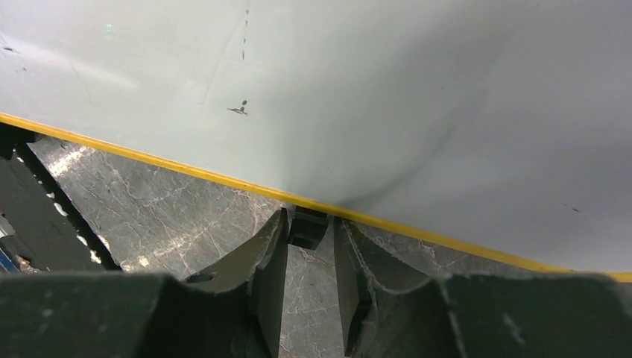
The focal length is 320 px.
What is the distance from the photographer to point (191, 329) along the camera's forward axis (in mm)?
45

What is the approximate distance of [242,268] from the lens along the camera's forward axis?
81mm

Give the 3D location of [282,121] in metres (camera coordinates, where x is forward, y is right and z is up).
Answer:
(0.133, -0.013, 0.024)

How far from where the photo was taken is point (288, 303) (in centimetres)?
17.5

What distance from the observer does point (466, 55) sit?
0.381 ft

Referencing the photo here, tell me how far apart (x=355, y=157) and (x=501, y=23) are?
0.231 ft

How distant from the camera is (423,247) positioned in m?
0.151

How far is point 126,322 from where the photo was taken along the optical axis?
0.104ft

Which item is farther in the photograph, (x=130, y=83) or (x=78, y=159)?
(x=78, y=159)

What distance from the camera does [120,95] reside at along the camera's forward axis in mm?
144

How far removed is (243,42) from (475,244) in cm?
13.0

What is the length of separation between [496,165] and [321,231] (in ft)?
0.249

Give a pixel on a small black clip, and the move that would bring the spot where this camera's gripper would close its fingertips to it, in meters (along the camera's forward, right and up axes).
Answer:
(308, 226), offset (-0.009, -0.001, -0.003)

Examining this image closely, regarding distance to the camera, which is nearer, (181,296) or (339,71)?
(181,296)

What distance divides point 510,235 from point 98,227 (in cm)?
20.9

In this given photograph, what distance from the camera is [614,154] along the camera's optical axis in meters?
0.119

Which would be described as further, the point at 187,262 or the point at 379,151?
the point at 187,262

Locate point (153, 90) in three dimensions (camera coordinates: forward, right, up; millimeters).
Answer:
(140, -71, 39)
